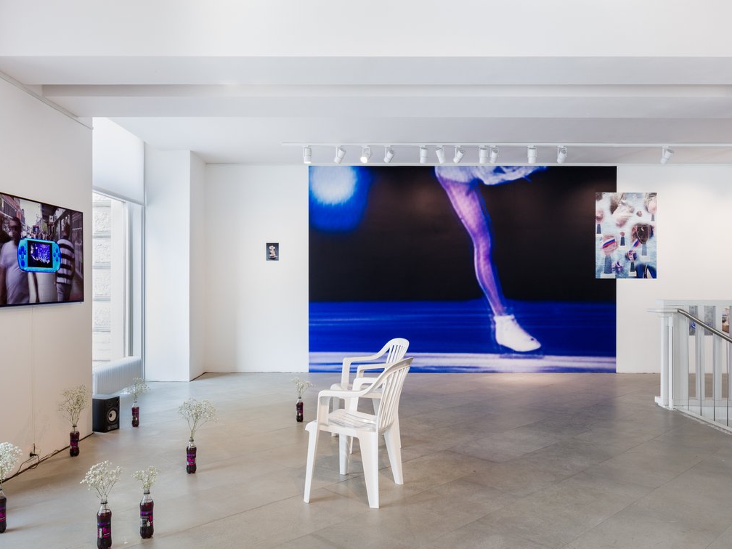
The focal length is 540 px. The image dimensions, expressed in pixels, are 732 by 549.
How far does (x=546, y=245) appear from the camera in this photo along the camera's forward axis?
27.9ft

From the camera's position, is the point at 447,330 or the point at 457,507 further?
the point at 447,330

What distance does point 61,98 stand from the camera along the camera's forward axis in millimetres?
4822

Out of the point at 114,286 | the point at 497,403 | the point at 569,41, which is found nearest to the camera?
the point at 569,41

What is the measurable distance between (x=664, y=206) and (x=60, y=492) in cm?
846

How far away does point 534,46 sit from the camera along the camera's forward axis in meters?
3.68

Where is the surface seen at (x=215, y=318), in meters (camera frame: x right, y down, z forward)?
(-2.37, 0.70, 8.82)

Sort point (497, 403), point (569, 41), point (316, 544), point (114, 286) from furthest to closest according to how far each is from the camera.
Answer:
point (114, 286)
point (497, 403)
point (569, 41)
point (316, 544)

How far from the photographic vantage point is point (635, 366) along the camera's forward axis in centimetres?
830

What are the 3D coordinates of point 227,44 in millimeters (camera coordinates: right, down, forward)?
(-951, -1599, 3854)

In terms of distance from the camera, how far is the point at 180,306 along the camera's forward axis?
810 cm

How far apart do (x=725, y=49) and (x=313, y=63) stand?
289 cm

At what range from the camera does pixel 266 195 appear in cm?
879

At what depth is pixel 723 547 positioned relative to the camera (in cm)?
282

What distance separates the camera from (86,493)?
3.92 metres

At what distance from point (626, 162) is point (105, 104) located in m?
7.11

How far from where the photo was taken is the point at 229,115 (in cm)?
536

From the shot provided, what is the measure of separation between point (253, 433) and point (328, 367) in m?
3.43

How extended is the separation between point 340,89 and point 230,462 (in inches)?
127

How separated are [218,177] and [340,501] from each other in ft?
21.1

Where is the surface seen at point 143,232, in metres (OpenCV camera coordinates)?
(-3.21, -0.62, 8.16)

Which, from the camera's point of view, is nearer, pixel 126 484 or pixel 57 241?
pixel 126 484

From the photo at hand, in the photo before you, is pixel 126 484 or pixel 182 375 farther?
pixel 182 375
